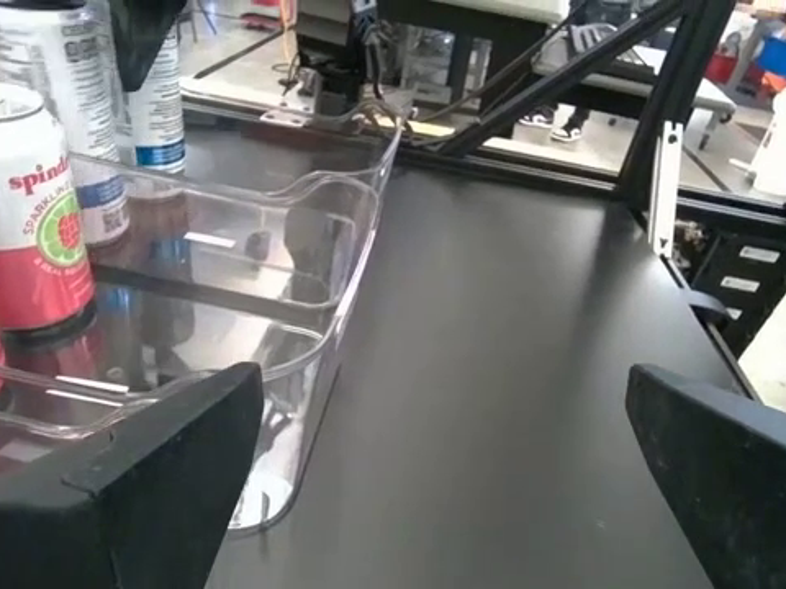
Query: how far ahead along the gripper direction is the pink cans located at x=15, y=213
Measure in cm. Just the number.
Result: 16.7
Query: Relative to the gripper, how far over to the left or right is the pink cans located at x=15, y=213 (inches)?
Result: 8.1 left
